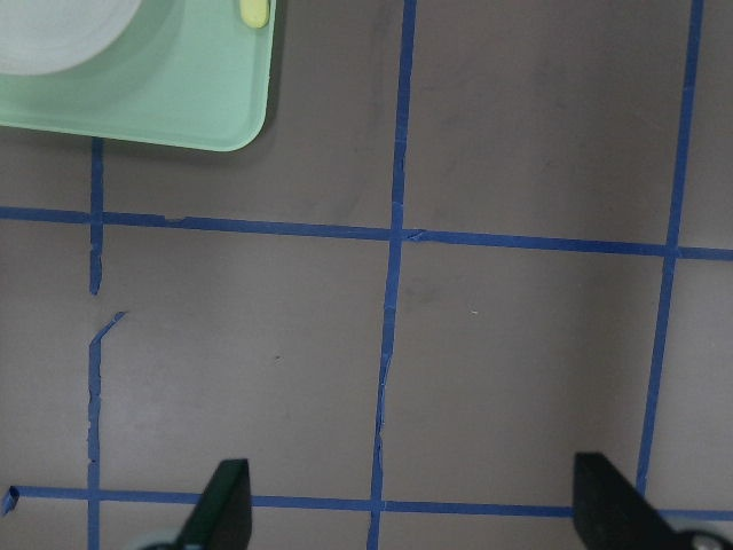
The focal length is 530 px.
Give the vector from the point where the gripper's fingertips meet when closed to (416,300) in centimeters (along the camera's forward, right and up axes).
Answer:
(29.2, 2.9, 3.8)

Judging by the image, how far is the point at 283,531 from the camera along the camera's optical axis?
469mm

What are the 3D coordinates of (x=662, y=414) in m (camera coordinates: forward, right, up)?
(0.473, 0.263, -0.122)

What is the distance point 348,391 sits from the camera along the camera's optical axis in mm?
459

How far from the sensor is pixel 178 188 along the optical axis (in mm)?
435

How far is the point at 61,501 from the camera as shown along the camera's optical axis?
45.8 centimetres

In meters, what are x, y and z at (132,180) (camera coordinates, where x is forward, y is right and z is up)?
(0.433, -0.192, 0.079)

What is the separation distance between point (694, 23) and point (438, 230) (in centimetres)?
27.3

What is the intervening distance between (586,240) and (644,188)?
0.065m

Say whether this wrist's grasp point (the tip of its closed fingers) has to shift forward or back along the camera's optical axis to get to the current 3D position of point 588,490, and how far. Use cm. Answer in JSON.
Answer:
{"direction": "back", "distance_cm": 2.5}

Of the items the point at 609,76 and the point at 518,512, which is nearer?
the point at 609,76

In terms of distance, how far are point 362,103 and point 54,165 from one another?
0.255 metres

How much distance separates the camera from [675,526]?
1.591 ft

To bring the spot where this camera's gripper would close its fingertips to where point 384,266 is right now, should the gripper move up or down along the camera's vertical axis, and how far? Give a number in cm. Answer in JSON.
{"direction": "up", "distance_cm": 6.7}

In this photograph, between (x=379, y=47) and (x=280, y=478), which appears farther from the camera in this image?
(x=280, y=478)

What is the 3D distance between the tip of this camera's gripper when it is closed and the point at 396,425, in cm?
31.2

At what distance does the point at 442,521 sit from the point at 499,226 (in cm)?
26.7

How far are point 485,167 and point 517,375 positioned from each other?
0.593 ft

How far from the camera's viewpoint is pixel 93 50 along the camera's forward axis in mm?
416

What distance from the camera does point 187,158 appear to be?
433 millimetres

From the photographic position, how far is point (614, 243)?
1.491 feet

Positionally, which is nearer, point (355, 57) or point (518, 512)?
point (355, 57)

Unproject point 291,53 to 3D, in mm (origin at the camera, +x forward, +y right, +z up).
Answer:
(427, -62, 180)

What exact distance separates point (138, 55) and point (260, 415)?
1.018 ft

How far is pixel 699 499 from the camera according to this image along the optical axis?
0.483 m
